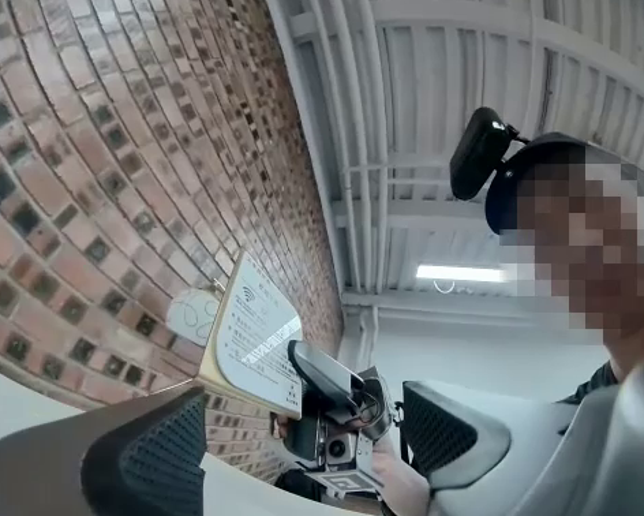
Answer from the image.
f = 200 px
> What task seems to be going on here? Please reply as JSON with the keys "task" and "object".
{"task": "handling a sign with grippers", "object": "sign with a Wi-Fi symbol"}
> the spot at pixel (240, 339) vs the spot at pixel (360, 250), which is further away
The spot at pixel (360, 250).
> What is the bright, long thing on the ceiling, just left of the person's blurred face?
It is a lit strip light.
> Which is further off, the spot at pixel (164, 235) or the spot at pixel (285, 197)?
The spot at pixel (285, 197).
> Hey, which is nearer the camera, the spot at pixel (349, 316) or the spot at pixel (410, 255)?
The spot at pixel (410, 255).
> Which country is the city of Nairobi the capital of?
Nairobi is the capital of Kenya.
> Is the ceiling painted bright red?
No, it's white or pale grey.
> Work out how far the card stand at (251, 339) is from the camera's viewpoint.
5.6 inches.
